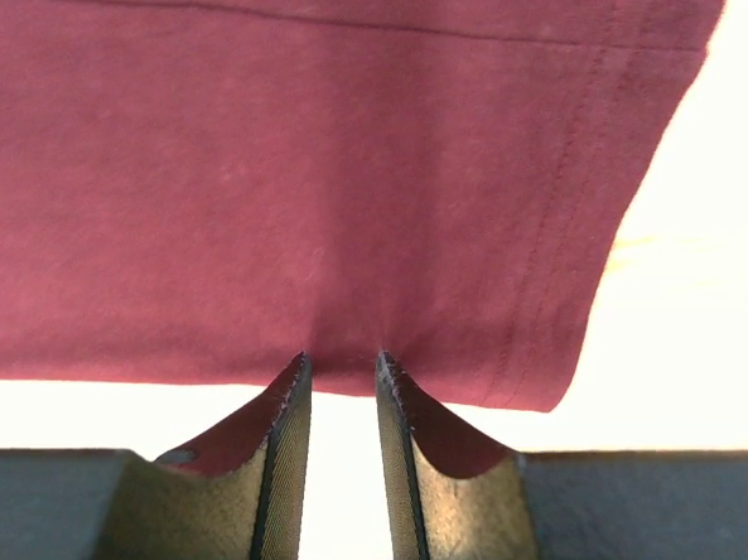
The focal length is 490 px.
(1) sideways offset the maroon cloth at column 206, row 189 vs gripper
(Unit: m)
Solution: left by 0.035 m
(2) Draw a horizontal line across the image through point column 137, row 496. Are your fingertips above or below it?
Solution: above
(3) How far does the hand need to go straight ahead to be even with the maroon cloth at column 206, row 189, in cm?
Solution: approximately 2.1 cm
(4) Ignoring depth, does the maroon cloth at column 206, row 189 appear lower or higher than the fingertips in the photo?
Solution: higher
